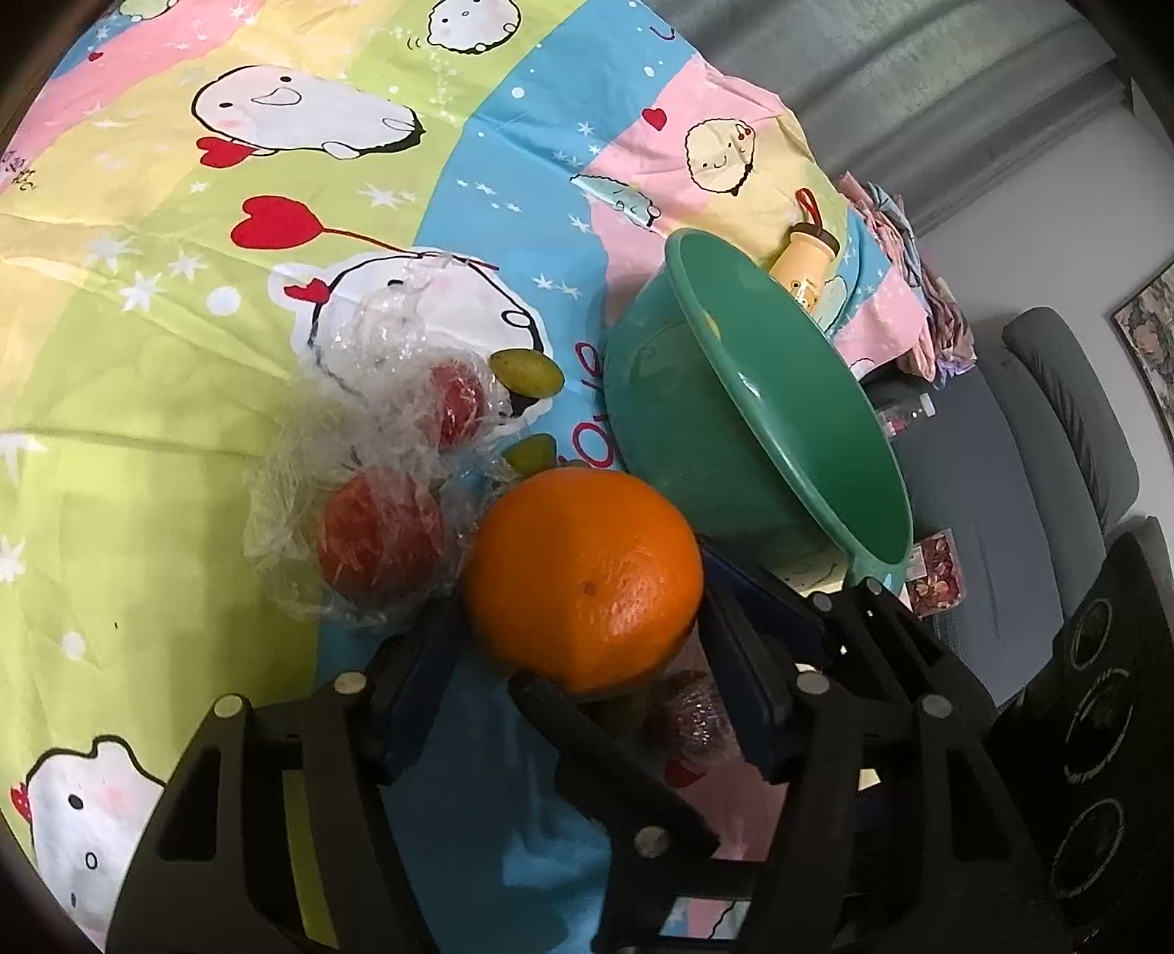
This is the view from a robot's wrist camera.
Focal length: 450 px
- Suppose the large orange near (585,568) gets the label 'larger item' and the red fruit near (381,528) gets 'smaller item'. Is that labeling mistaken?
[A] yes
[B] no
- [B]
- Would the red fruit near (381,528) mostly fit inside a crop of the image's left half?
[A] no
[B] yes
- [B]
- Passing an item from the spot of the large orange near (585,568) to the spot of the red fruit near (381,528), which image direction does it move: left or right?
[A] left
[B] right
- [A]
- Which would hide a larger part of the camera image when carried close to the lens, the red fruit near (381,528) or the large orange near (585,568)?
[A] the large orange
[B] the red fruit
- [A]
